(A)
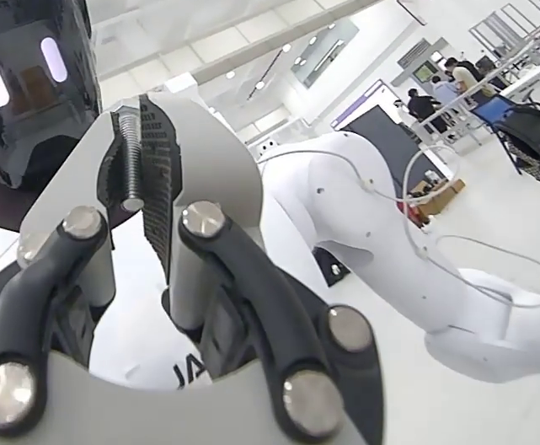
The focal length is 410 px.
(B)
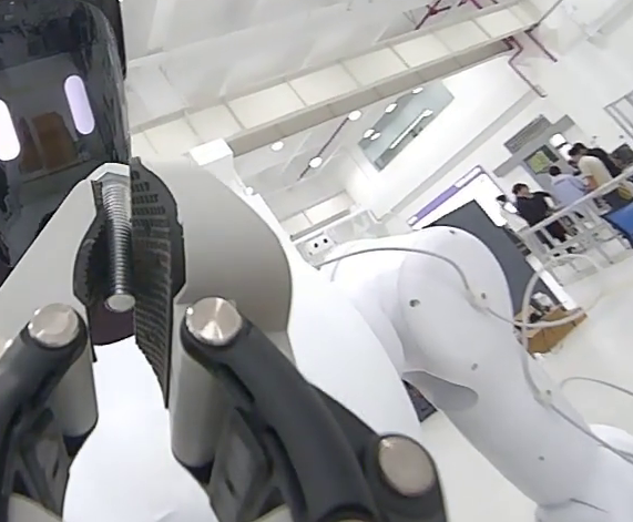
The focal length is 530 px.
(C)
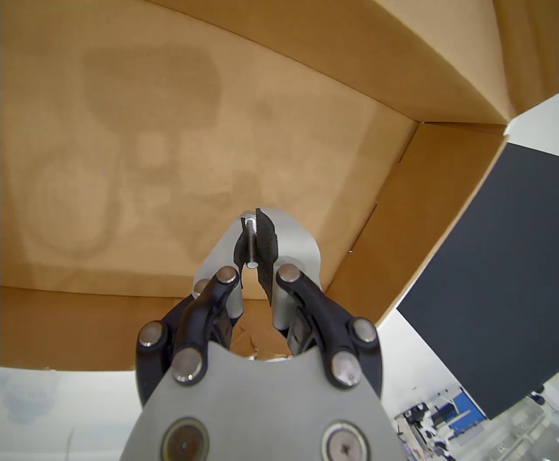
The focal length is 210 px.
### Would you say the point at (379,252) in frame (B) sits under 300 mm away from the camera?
nope

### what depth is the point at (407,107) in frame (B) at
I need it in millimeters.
8013 mm

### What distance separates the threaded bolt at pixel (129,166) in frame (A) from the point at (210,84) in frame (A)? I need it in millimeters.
7248 mm

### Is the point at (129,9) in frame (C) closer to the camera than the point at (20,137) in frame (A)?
yep

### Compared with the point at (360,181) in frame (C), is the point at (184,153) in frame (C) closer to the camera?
yep

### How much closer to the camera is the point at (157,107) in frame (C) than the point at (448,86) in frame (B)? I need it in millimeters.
8007 mm

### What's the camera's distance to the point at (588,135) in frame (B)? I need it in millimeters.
7260 mm

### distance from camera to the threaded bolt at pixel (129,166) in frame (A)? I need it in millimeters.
118 mm

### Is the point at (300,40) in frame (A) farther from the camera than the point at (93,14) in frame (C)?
yep

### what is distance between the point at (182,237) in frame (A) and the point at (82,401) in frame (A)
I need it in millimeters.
36 mm

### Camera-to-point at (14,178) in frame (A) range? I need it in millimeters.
298 mm

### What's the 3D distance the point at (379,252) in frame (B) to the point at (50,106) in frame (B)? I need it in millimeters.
280 mm

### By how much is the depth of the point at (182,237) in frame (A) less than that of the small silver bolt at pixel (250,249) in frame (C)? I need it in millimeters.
39 mm

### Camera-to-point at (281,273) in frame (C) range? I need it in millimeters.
87 mm

